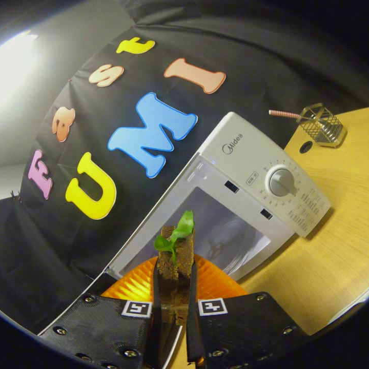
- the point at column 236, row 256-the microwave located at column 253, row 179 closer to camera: The microwave located at column 253, row 179.
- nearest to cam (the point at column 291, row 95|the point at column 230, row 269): The point at column 230, row 269.
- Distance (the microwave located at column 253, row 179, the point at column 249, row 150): 4 centimetres.
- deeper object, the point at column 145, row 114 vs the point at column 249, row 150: The point at column 145, row 114.
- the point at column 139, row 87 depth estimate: 65 centimetres.
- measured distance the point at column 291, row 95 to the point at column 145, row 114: 64 centimetres.
